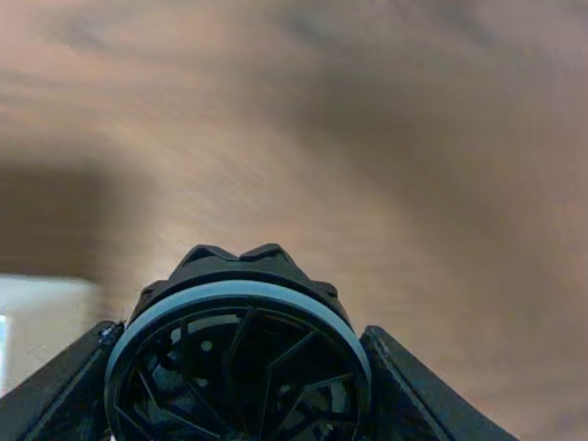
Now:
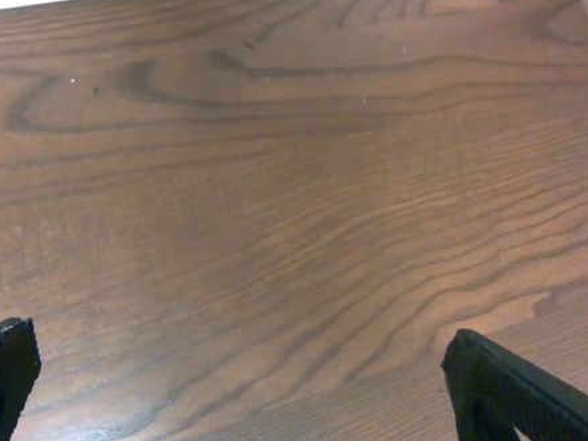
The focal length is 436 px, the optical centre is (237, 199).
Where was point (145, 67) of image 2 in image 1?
out of view
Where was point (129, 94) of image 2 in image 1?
[443, 24]
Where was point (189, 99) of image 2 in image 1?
[519, 50]
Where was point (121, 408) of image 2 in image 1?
hidden
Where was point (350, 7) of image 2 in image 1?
out of view
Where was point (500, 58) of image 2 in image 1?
out of view
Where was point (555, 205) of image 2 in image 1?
out of view
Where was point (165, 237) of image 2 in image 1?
[444, 220]
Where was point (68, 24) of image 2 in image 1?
out of view
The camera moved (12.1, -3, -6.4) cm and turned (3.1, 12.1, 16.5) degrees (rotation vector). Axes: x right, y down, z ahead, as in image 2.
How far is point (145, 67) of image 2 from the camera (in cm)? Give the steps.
Same point in image 1: out of view, so can't triangulate
Depth by eye ≈ 35.5 cm
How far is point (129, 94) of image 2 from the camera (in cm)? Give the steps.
Same point in image 1: (443, 24)
Lens distortion: small
With the camera's turn undone = (443, 24) rotated by (-3.1, -12.1, -16.5) degrees = (289, 26)
Parallax in x = 289 - 129 = 160 px
Pixels from centre = 289 - 237 = 52 px
Depth = (focal length · move right - pixels from centre · move ahead) / parallax = (436 · 12.1 - 52 · (-6.4)) / 160 = (5275.6 - (-332.8)) / 160 = 5608.4 / 160 = 35.1 cm
